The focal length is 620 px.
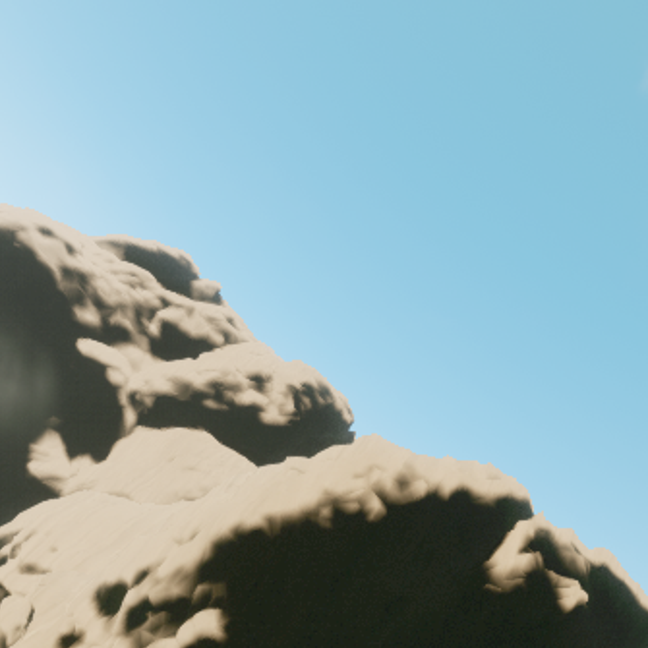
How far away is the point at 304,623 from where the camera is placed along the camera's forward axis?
27965 millimetres

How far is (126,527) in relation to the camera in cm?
4613

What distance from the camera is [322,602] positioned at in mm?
27955

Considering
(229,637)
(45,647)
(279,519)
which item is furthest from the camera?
(45,647)

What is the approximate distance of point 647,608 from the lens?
34417 millimetres

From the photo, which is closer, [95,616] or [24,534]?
[95,616]

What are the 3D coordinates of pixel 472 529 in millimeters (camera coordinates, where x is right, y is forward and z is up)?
(6778, 29934, -9198)

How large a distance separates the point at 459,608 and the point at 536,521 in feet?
20.2

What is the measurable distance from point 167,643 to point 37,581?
49.2ft

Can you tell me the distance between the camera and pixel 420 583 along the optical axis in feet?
98.0

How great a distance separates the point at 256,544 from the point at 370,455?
6.67 m

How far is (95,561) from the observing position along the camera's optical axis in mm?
42002

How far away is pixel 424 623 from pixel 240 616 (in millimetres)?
7477

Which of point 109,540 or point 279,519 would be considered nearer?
point 279,519

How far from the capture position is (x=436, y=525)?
29821 mm

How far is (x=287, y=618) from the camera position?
27501 mm

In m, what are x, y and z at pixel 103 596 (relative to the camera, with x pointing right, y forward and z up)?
(-11.06, 32.53, -13.39)

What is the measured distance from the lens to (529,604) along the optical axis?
27662 mm

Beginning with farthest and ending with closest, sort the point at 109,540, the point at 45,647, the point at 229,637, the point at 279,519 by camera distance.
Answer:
the point at 109,540
the point at 45,647
the point at 279,519
the point at 229,637

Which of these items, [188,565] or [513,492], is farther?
[513,492]

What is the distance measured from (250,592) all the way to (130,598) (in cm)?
675

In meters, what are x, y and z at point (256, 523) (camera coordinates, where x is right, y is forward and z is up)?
(-2.99, 28.09, -8.48)

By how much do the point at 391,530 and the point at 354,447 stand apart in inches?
193
